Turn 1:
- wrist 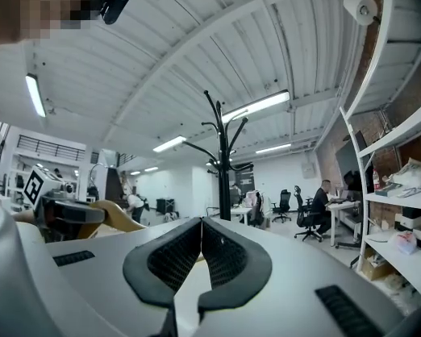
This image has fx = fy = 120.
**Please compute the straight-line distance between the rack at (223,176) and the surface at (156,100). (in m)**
Roughly 2.17 m in a straight line.

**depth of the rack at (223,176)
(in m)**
Maybe 0.54 m.

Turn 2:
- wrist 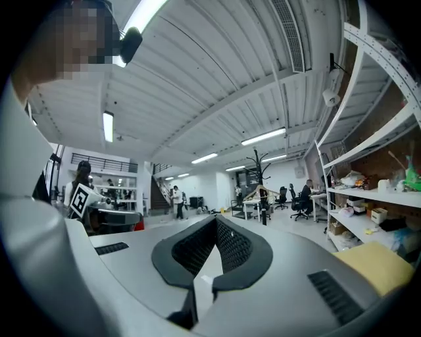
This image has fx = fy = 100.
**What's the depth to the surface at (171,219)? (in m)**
The camera is 4.10 m from the surface at (171,219).

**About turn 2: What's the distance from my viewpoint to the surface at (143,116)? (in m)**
1.82 m, roughly.

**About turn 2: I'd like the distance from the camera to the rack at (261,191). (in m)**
Estimated at 1.13 m.

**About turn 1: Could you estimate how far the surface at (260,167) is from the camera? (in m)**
5.32 m from the camera.

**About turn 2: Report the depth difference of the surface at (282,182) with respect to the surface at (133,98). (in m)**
The surface at (282,182) is farther by 3.70 m.

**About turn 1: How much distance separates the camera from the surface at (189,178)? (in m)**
Roughly 4.58 m.

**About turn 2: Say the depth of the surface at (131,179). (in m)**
3.34 m, roughly.

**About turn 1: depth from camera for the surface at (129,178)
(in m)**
Depth: 4.88 m.

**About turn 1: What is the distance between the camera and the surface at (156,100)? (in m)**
1.92 m or so.

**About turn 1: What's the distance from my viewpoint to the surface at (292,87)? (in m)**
Estimated at 1.74 m.

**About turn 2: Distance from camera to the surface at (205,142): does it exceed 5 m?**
No.

